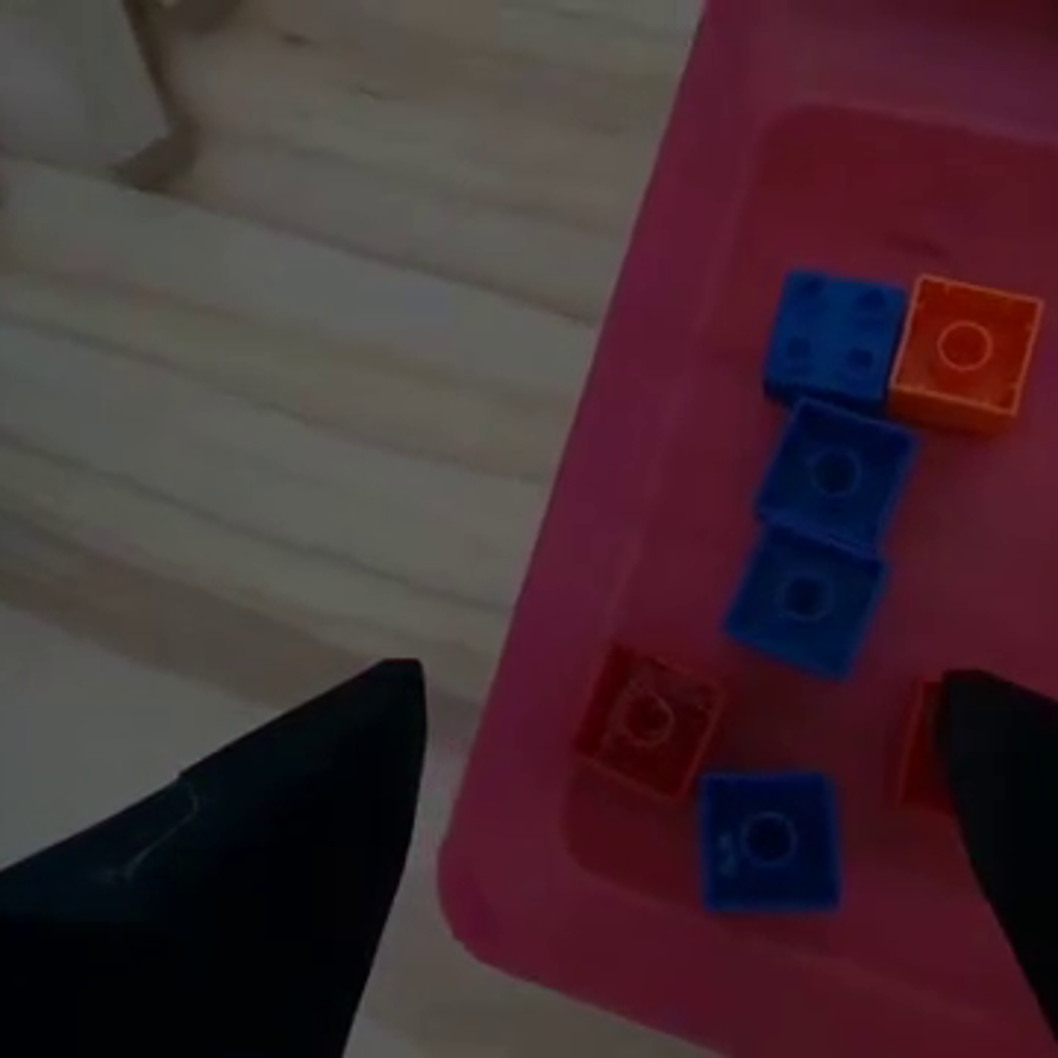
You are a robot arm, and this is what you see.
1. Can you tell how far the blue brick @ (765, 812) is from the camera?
23.3 centimetres
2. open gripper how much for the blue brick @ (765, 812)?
3.3 centimetres
